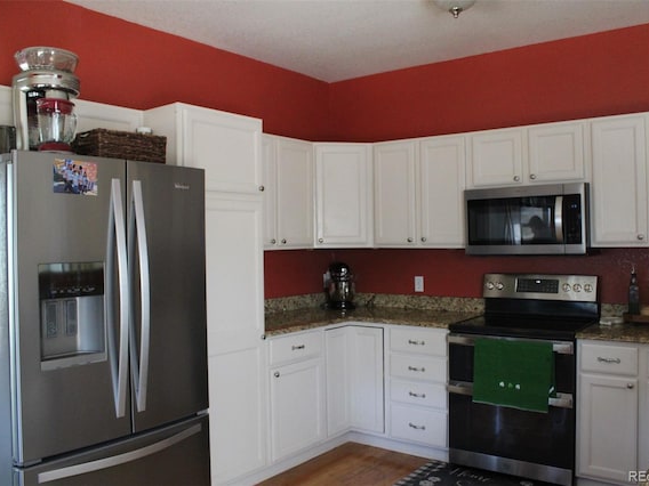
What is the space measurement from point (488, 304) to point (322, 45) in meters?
2.08

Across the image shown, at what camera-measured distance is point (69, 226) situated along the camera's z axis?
2301mm

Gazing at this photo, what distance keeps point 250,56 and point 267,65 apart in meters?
0.20

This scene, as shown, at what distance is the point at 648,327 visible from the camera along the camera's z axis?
329cm

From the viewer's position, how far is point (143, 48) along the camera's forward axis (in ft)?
11.4

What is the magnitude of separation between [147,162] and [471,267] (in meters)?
2.45

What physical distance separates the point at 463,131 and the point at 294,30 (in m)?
1.42

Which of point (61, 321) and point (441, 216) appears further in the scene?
point (441, 216)

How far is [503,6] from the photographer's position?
326 centimetres

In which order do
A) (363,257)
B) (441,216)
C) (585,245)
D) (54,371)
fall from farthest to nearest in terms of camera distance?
(363,257) > (441,216) > (585,245) > (54,371)

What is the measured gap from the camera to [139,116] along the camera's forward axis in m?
3.29

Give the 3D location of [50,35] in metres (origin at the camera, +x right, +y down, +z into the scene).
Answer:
(-1.39, -1.05, 3.05)

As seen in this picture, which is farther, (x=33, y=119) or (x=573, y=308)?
(x=573, y=308)

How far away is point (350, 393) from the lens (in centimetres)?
409

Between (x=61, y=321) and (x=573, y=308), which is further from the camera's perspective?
(x=573, y=308)

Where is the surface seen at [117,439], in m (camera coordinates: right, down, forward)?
(-0.86, 0.81, 2.47)

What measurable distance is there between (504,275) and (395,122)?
1.45 metres

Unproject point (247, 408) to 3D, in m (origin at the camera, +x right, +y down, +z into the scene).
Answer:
(-0.43, 0.92, 3.31)

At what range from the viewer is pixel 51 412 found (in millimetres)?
2249

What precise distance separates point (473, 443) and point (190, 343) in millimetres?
1840

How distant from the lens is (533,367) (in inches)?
128

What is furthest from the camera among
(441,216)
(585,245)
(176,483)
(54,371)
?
(441,216)

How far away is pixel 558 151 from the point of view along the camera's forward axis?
11.5ft
